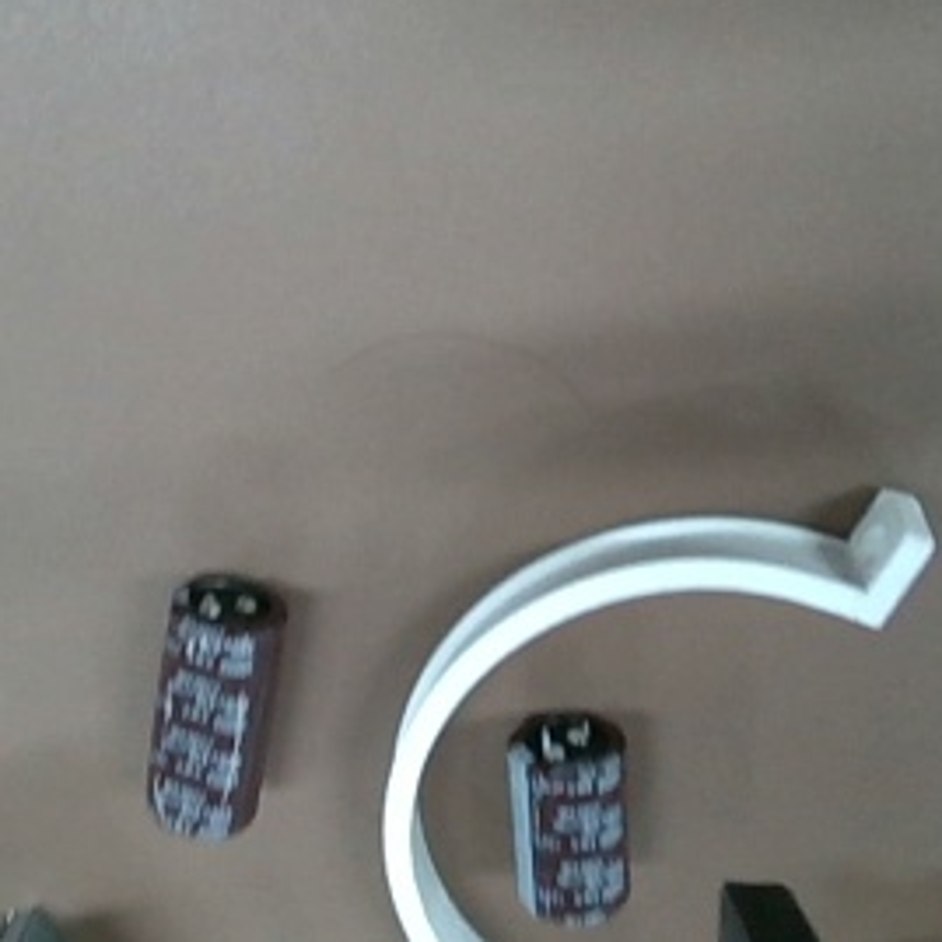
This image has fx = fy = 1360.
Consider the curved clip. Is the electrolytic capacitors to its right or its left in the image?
left
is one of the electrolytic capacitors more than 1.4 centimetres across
yes
